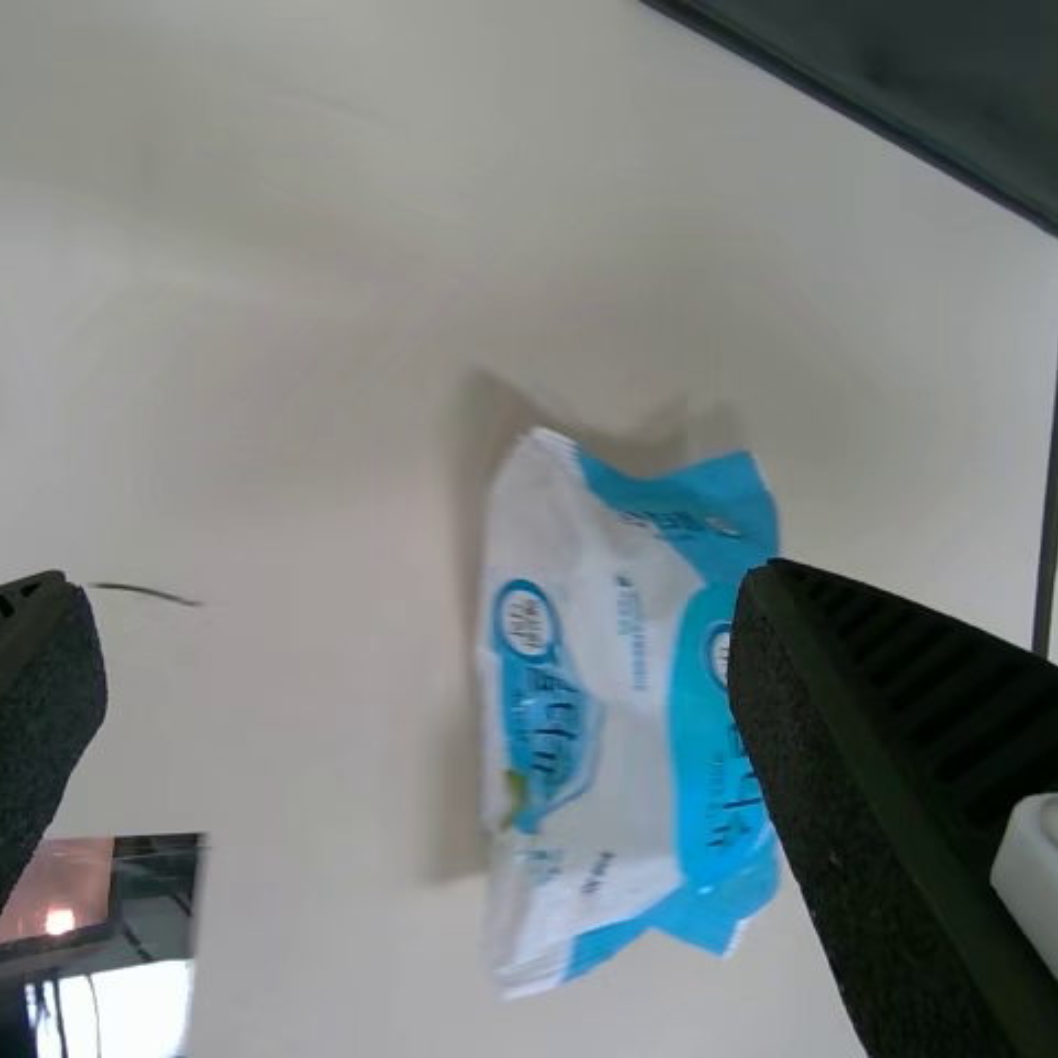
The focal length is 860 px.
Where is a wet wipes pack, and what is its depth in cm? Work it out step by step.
Position in the image: (620, 799)
Endpoints: (627, 477), (627, 944)
Size in pixels = 944 - 477 = 467 px
Physical size ≈ 11.9 cm
Depth = focal length * physical size / size in pixels = 860 * 11.9 / 467 = 21.9 cm
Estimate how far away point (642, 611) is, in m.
0.198
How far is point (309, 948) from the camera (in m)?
0.217
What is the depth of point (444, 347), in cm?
22.8
